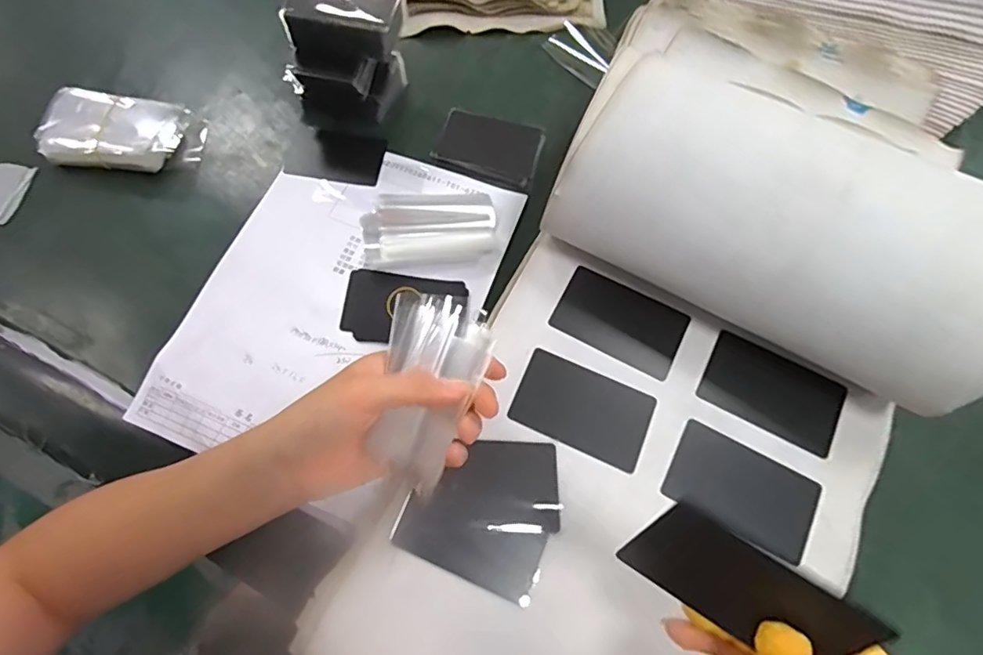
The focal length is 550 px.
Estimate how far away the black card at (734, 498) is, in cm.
33.2
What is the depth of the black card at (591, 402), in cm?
35.6
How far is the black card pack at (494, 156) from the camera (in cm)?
49.5
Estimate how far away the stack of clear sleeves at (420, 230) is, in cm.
46.0
